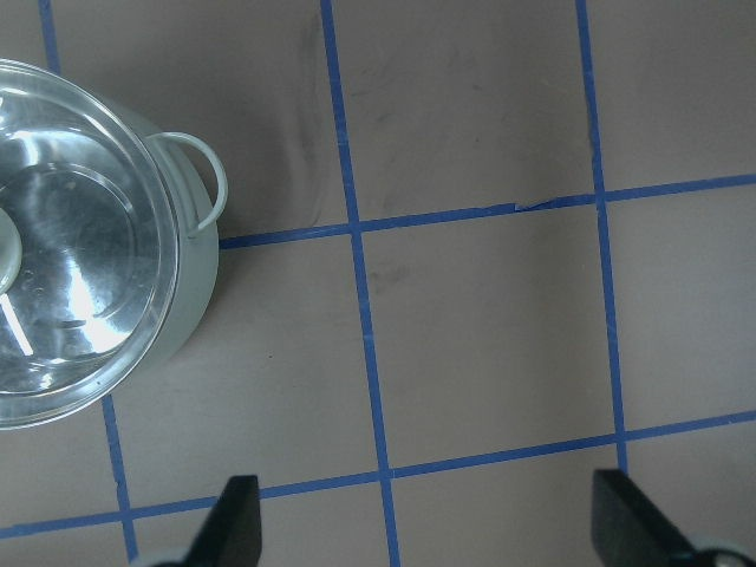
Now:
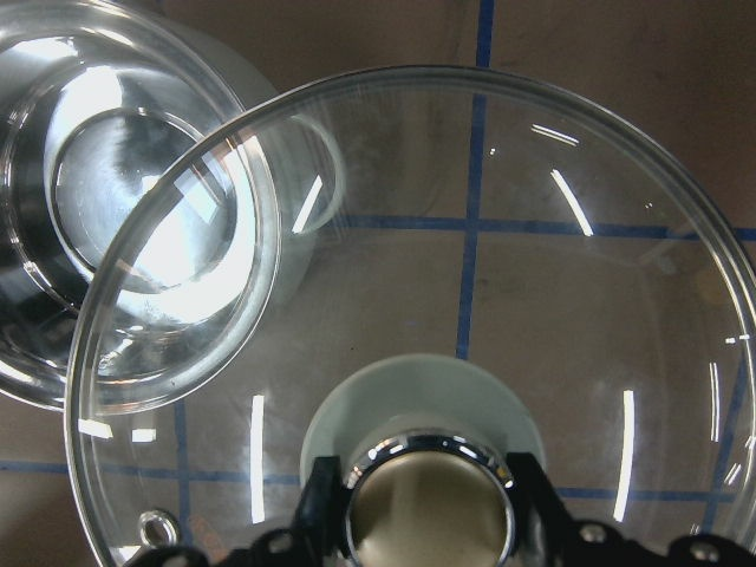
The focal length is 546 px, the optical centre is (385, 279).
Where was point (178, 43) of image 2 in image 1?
[73, 89]
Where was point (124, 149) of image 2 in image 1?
[39, 201]
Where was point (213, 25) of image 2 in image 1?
[109, 95]
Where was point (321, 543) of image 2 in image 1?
on the gripper
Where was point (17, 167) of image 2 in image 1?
out of view
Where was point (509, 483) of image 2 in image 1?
moved
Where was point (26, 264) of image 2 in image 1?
out of view
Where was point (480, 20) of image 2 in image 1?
[329, 64]
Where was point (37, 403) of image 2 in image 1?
out of view
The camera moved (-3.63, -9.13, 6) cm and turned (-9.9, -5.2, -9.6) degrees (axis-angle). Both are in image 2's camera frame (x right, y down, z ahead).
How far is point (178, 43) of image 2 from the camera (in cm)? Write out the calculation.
In image 1: (73, 89)
Lens distortion: small
Corrected for the turn = (73, 89) rotated by (9.9, 5.2, 9.6) degrees = (157, -62)
Parallax in y = -62 − 43 = -105 px
Pixels from centre = -62 − 279 = -341 px
Depth = (focal length × move down − pixels from centre × move ahead) ÷ parallax = (546 × (-9.13) − (-341) × 6) ÷ (-105) = (-4984.98 − (-2046)) ÷ (-105) = -2938.98 ÷ (-105) = 28.0 cm
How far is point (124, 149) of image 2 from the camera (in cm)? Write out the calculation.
In image 1: (39, 201)
Lens distortion: small
Corrected for the turn = (39, 201) rotated by (9.9, 5.2, 9.6) degrees = (115, 55)
Parallax in y = 55 − 149 = -94 px
Pixels from centre = 55 − 279 = -224 px
Depth = (focal length × move down − pixels from centre × move ahead) ÷ parallax = (546 × (-9.13) − (-224) × 6) ÷ (-94) = (-4984.98 − (-1344)) ÷ (-94) = -3640.98 ÷ (-94) = 38.7 cm
